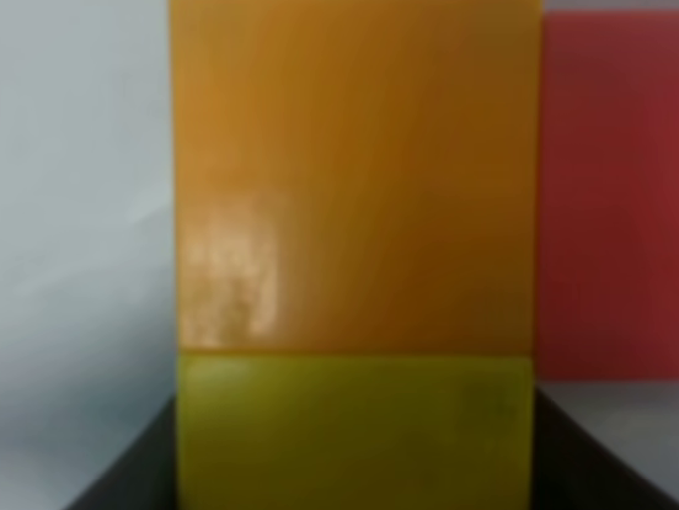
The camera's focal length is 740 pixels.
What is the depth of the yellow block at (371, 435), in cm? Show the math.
Actual size ~ 4.6 cm
Opposite edges: (177, 435), (530, 435)
Apparent size = 530 - 177 = 353 px
Distance = focal length * actual size / apparent size = 740 * 4.6 / 353 = 9.6 cm
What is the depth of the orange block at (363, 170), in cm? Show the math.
Actual size ~ 4.5 cm
Opposite edges: (176, 170), (535, 170)
Apparent size = 535 - 176 = 359 px
Distance = focal length * actual size / apparent size = 740 * 4.5 / 359 = 9.3 cm
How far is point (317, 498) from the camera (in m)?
0.098
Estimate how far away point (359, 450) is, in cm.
9.7
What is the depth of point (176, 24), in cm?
9.1
